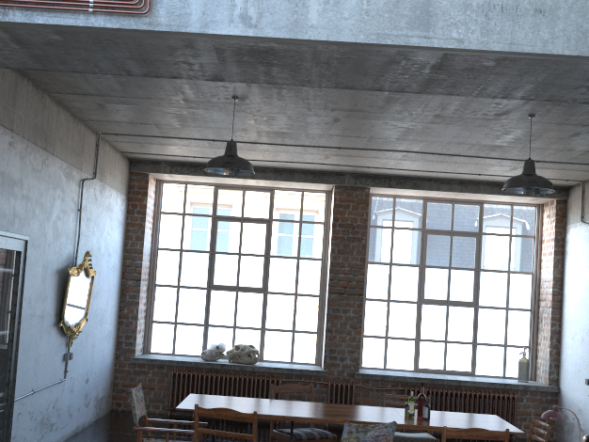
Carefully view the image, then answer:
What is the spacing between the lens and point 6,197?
24.9ft

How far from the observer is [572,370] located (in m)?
12.2

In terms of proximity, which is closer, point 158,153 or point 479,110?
point 479,110

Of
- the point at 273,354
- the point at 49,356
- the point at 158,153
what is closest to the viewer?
the point at 49,356

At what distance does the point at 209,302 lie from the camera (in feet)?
44.9

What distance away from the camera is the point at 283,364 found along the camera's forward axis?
13.4m

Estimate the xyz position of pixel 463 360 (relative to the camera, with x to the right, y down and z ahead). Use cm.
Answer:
(275, 227, 1361)

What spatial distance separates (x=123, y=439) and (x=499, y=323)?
21.2 ft

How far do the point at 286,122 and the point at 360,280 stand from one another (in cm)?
421

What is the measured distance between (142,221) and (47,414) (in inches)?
168

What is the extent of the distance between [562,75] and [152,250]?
9.48 meters

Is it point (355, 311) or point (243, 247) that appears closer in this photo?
point (355, 311)

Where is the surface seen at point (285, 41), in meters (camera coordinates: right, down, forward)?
(-0.05, -1.03, 4.80)

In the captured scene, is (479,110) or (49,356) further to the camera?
(49,356)

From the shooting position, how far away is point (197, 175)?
13.0m

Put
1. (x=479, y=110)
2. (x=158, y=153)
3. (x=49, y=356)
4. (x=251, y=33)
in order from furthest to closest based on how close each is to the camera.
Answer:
(x=158, y=153)
(x=49, y=356)
(x=479, y=110)
(x=251, y=33)

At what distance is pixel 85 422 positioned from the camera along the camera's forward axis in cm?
1115

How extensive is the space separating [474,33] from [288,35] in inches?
41.3

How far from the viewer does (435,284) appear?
1371cm

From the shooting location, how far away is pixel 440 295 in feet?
44.9

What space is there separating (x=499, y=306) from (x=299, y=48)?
9.68 m

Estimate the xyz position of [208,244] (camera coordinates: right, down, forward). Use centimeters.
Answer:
(-142, 38, 1377)

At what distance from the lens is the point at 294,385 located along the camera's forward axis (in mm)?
9190
